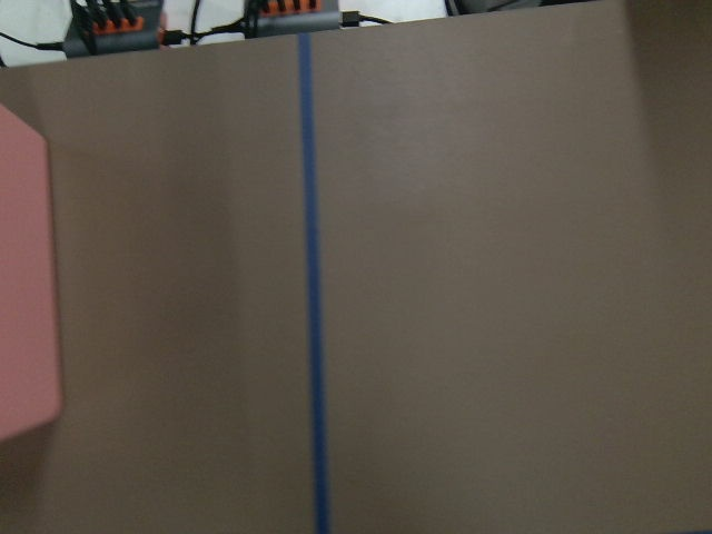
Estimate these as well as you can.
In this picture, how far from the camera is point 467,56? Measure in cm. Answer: 40.0 cm
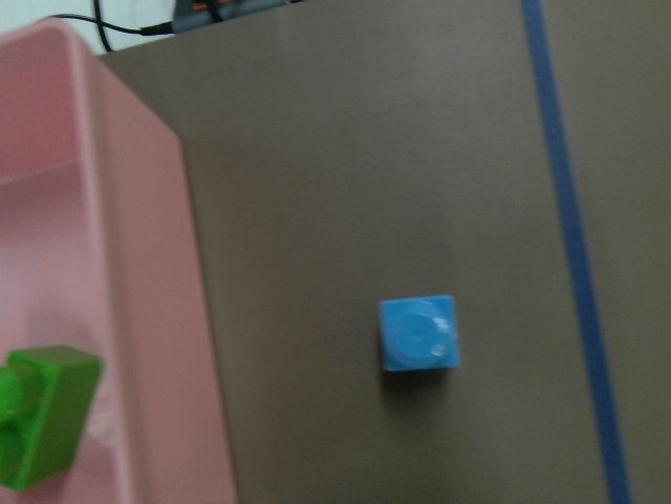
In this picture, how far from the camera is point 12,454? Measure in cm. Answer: 22.5 cm
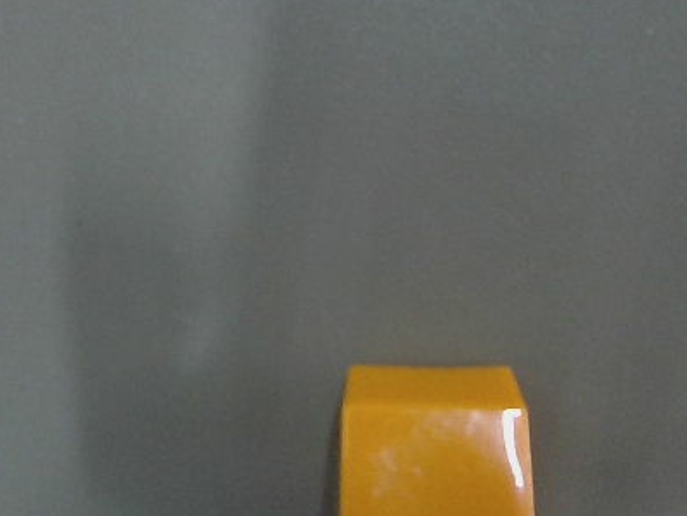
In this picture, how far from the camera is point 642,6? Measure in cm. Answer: 14.3 cm
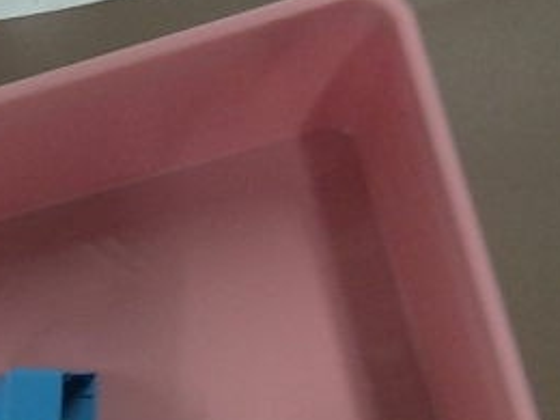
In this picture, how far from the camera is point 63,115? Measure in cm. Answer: 26.4 cm
